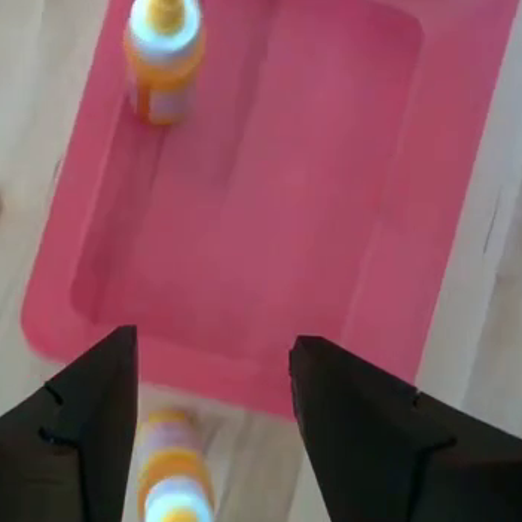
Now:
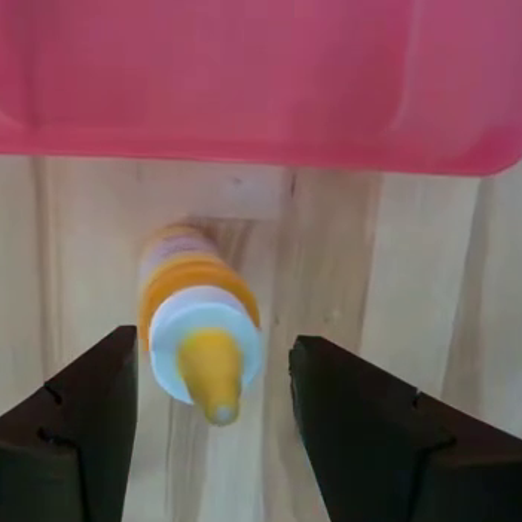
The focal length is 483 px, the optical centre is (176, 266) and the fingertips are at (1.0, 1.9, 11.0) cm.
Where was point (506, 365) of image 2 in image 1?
out of view
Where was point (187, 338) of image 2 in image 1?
[168, 515]
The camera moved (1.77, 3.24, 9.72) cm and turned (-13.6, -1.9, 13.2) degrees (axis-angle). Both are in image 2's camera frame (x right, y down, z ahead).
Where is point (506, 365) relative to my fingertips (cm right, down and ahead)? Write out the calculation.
Same point in image 1: out of view, so can't triangulate
Depth ≈ 22.9 cm
Right of the camera ≈ 15.8 cm
Down from the camera ≈ 4.7 cm
From the fingertips = (right, down, depth) - fingertips = (15.8, 4.7, 22.9) - (1.0, 1.9, 11.0) = (14.8, 2.8, 11.9) cm
Would the fingertips close on that exact spot? no
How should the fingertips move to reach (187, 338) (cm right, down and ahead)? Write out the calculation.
Same point in image 1: (168, 515)
Lens distortion: small
Corrected for the turn = (168, 515) rotated by (13.6, 1.9, -13.2) degrees = (224, 379)
Parallax in y = 379 - 338 = 41 px
Pixels from centre = 379 - 266 = 113 px
Depth = (focal length · move down - pixels from centre · move ahead) / parallax = (483 · 3.24 - 113 · 9.72) / 41 = (1564.92 - 1098.36) / 41 = 466.56 / 41 = 11.4 cm
Right of the camera = (x - centre x) · depth / focal length = (187 - 176) · 11.4 / 483 = 0.3 cm
Down from the camera = (y - centre y) · depth / focal length = (338 - 266) · 11.4 / 483 = 1.7 cm
From the fingertips = (right, down, depth) - fingertips = (0.3, 1.7, 11.4) - (1.0, 1.9, 11.0) = (-0.7, -0.2, 0.4) cm
Would the fingertips close on that exact spot? yes
